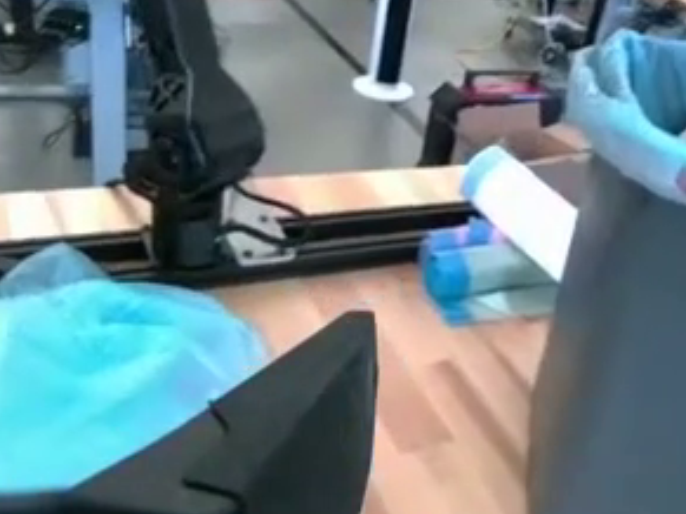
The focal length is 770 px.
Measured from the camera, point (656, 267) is 34 centimeters away.
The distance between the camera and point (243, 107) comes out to 62 centimeters.
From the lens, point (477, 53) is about 399 centimeters away.
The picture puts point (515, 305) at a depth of 68 centimeters.
